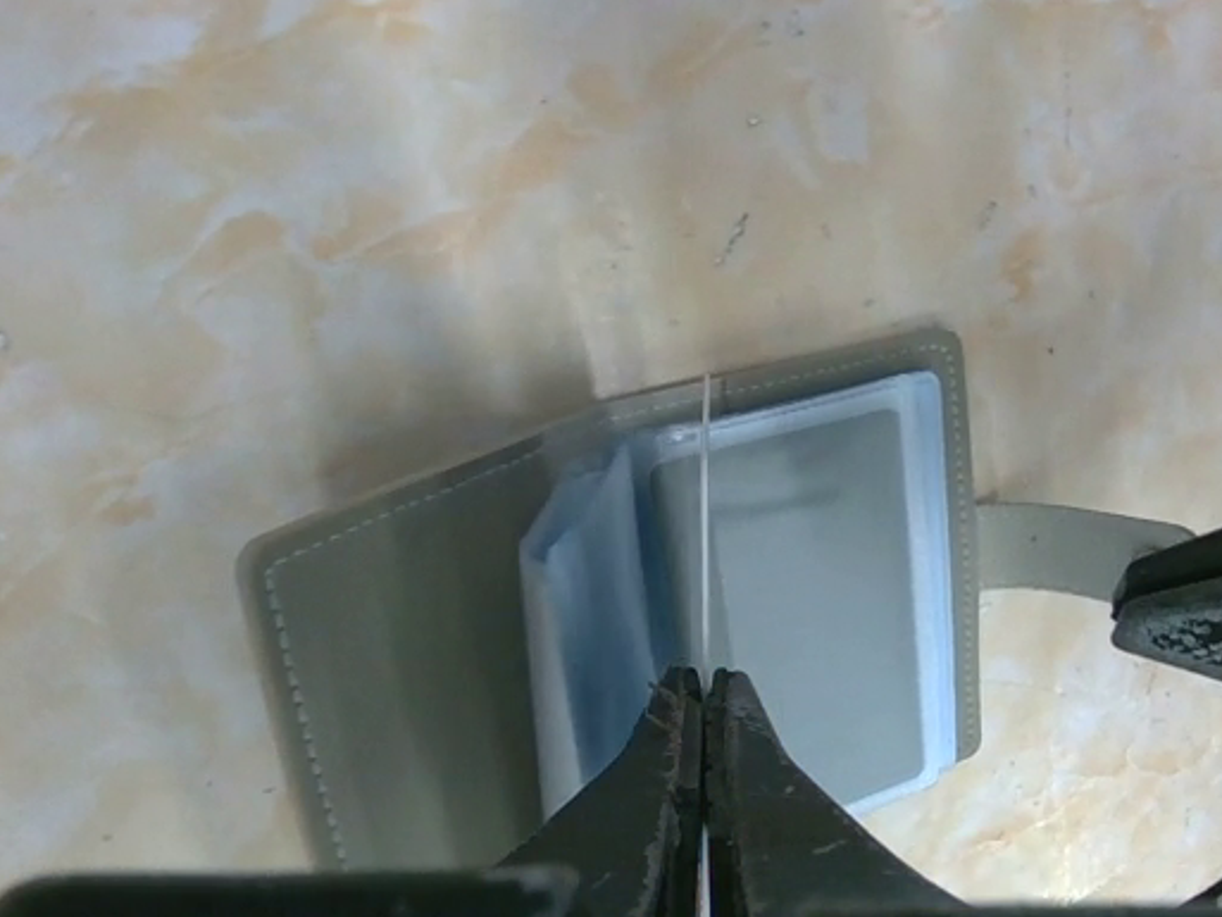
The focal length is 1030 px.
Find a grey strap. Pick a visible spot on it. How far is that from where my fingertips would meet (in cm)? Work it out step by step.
Where the fingertips would meet: pixel (707, 698), depth ≈ 14.9 cm
Grey strap: pixel (1051, 546), depth ≈ 23.4 cm
Forward = object depth - fingertip depth = 23.4 - 14.9 = 8.5 cm
Right of the fingertips ≈ 7.8 cm
Down from the fingertips ≈ -2.3 cm
Total distance = sqrt(forward^2 + right^2 + down^2) = sqrt(8.5^2 + 7.8^2 + (-2.3)^2) = 11.8 cm
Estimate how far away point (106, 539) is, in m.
0.160
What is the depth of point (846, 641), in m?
0.214
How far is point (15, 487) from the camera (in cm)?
15.3
